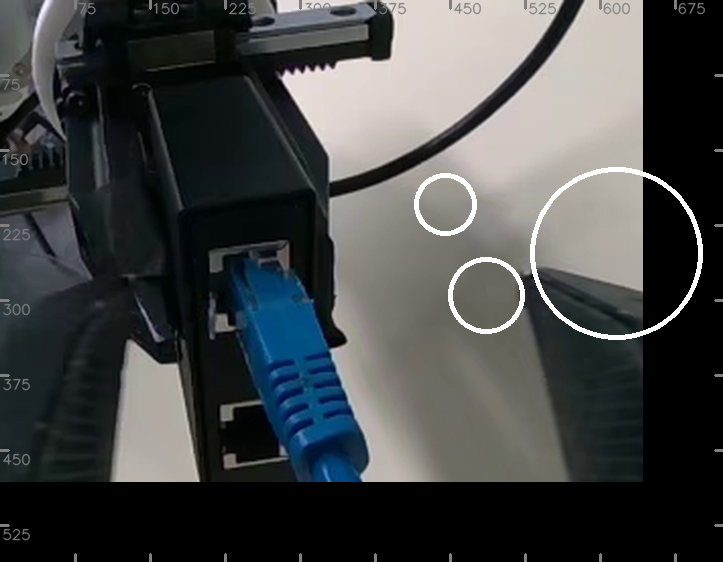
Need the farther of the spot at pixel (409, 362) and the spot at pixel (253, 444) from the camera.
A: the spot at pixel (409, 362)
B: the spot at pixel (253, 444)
A
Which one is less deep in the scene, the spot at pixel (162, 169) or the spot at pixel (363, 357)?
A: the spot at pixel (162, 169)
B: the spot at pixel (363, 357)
A
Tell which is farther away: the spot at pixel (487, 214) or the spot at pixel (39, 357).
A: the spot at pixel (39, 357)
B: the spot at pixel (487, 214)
B
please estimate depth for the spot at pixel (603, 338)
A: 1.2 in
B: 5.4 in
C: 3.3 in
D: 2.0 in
C
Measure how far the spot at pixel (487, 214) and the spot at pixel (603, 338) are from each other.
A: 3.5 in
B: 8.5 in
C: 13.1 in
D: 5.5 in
B
